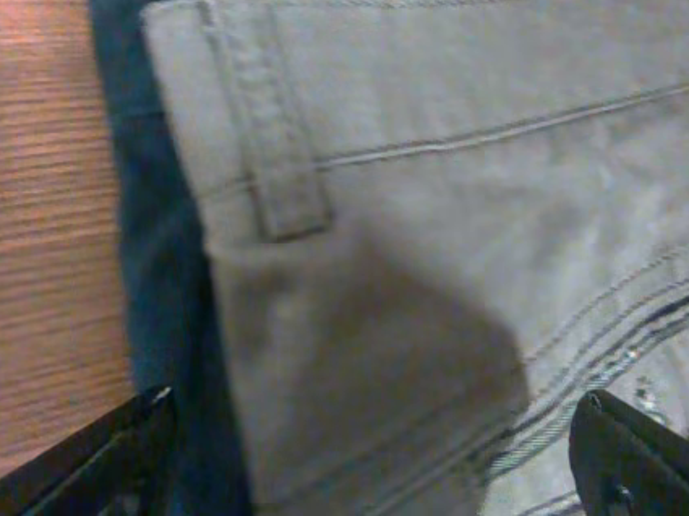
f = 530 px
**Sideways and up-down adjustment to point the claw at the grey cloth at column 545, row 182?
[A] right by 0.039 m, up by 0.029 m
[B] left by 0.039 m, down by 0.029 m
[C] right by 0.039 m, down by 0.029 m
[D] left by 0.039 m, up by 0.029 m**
[A] right by 0.039 m, up by 0.029 m

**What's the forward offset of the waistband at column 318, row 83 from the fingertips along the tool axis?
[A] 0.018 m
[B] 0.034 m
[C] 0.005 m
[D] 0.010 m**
[B] 0.034 m

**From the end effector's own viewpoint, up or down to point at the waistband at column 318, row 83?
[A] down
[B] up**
[B] up

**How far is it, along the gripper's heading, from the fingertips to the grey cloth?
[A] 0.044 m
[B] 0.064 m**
[A] 0.044 m

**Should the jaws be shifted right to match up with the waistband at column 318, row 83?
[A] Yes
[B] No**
[B] No

